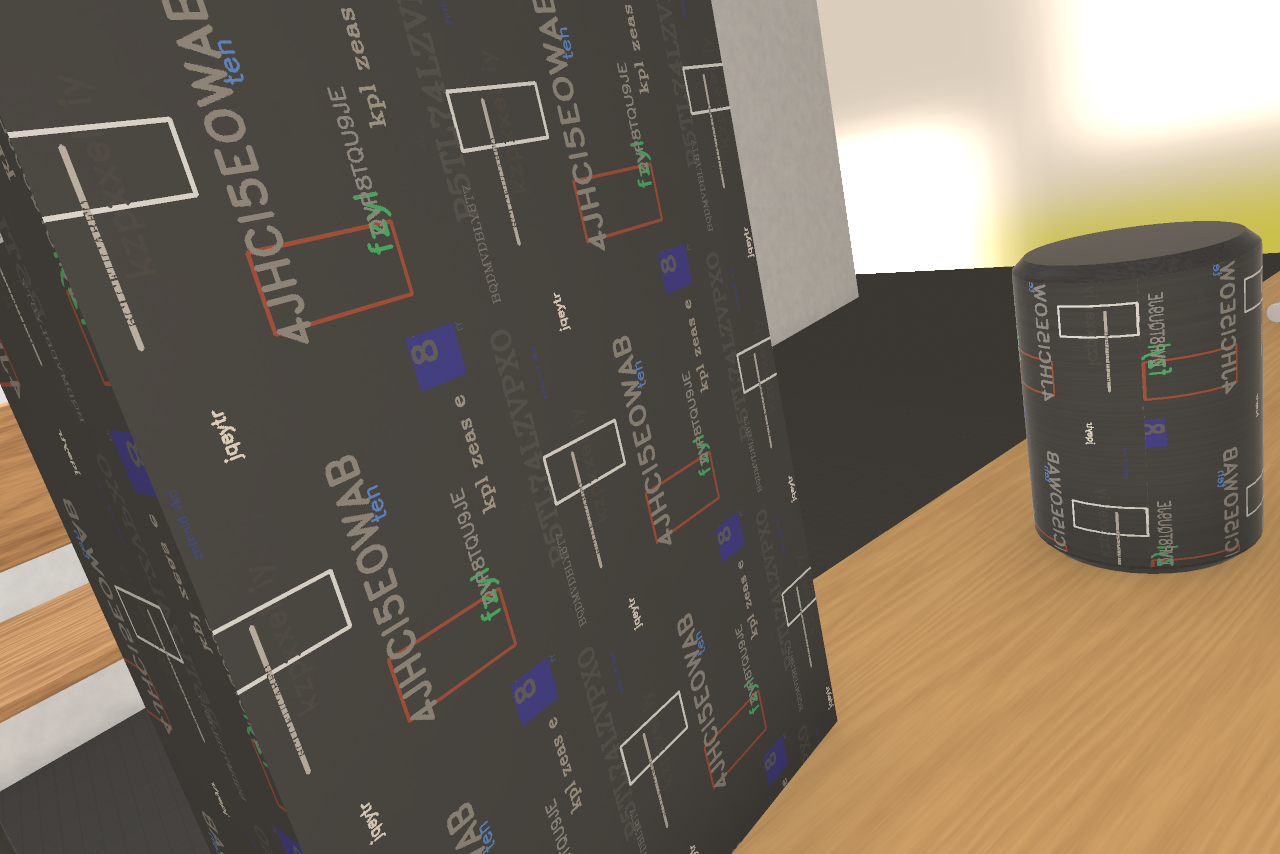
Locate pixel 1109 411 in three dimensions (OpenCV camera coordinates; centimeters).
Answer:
(15.5, -0.5, 27.8)

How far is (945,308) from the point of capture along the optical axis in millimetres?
4396

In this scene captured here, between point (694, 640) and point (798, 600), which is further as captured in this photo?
point (798, 600)

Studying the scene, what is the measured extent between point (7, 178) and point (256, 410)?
41 mm

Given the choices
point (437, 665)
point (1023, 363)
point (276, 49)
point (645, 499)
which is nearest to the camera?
point (276, 49)

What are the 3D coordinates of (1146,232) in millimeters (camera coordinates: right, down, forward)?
(180, -69, 300)

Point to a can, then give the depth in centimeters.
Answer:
(1145, 394), 27.1 centimeters

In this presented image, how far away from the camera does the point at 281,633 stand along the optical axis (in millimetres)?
126

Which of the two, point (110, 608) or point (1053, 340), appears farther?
point (1053, 340)

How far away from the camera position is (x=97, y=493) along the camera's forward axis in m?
0.131

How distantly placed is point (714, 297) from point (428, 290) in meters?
0.081

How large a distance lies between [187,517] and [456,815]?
0.073 m

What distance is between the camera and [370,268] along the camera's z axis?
0.442ft

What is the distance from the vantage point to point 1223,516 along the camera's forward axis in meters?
0.280

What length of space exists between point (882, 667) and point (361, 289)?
21.4 cm

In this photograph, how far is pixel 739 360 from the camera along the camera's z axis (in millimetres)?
211

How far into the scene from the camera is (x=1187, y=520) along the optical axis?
0.280 meters

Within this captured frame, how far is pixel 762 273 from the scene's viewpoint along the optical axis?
4334 millimetres
